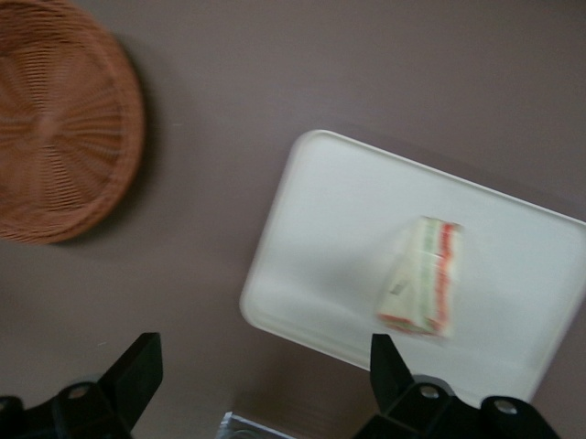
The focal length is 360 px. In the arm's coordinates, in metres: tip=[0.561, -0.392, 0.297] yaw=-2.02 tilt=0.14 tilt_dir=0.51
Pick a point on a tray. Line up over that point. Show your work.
Tray: at (320, 246)
Where the gripper would land: (311, 246)
Offset right in the picture ≈ 0.012 m
Offset up in the picture ≈ 0.000 m
Picture right, in the arm's axes = (cos(yaw), sin(yaw)) = (cos(-2.02), sin(-2.02)) = (-0.434, -0.901)
Picture up, in the arm's axes = (-sin(yaw), cos(yaw)) = (0.901, -0.434)
Move = offset right × picture right + offset up × picture up = 0.012 × (-0.434, -0.901) + 0.000 × (0.901, -0.434) = (-0.005, -0.011) m
New position = tip + move = (0.561, -0.392) + (-0.005, -0.011) = (0.556, -0.403) m
Distance to move = √((-0.005)² + (-0.011)²) = 0.012 m
Lined up before the move (within 0.02 m)? 0.012 < 0.02, so yes
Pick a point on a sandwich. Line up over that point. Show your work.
Sandwich: at (427, 289)
Where the gripper would land: (311, 246)
Offset right in the picture ≈ 0.128 m
Offset up in the picture ≈ -0.038 m
Picture right, in the arm's axes = (cos(yaw), sin(yaw)) = (cos(-2.02), sin(-2.02)) = (-0.434, -0.901)
Picture up, in the arm's axes = (-sin(yaw), cos(yaw)) = (0.901, -0.434)
Move = offset right × picture right + offset up × picture up = 0.128 × (-0.434, -0.901) + (-0.038) × (0.901, -0.434) = (-0.090, -0.099) m
New position = tip + move = (0.561, -0.392) + (-0.090, -0.099) = (0.471, -0.491) m
Distance to move = √((-0.090)² + (-0.099)²) = 0.134 m
Lined up before the move (within 0.02 m)? 0.134 ≥ 0.02, so no
